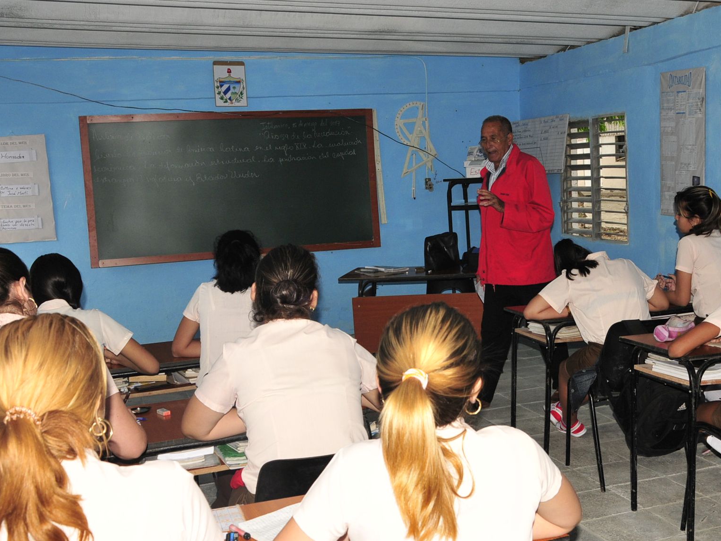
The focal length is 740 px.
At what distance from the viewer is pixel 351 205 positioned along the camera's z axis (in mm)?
7036

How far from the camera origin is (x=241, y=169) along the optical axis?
22.0 feet

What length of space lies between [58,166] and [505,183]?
382cm

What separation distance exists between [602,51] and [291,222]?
10.0 ft

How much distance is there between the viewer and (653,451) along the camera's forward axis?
11.8 ft

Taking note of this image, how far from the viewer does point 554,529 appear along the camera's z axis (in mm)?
1530

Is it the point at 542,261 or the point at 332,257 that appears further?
the point at 332,257

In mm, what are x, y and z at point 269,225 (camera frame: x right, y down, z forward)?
(-835, -407, 6832)

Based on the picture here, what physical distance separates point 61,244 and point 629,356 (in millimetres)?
4859

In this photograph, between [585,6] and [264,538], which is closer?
[264,538]

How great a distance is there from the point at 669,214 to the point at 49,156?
496cm

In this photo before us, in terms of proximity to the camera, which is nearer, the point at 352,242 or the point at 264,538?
the point at 264,538

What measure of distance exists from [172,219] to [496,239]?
312 centimetres

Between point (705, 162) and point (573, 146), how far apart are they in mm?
1718

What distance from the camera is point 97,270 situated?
6.49 meters

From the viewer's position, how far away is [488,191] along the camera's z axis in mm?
4462

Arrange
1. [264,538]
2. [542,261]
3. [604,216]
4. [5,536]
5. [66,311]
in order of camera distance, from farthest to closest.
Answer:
[604,216] → [542,261] → [66,311] → [264,538] → [5,536]

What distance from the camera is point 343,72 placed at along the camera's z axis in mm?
6948

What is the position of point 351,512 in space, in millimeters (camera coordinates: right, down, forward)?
(-15, 435, 1342)

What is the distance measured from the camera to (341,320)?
7.19 m

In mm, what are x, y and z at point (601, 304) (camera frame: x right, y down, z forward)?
(1246, 174, 3821)

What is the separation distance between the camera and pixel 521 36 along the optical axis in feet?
19.5

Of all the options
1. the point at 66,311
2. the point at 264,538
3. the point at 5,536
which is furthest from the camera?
the point at 66,311
